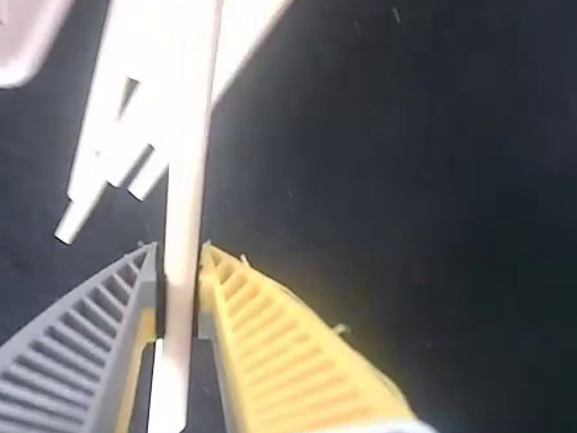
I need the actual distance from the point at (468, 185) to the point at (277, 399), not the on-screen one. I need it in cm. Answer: 14.8
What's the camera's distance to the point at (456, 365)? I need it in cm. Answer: 22.0
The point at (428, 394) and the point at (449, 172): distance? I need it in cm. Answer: 7.8
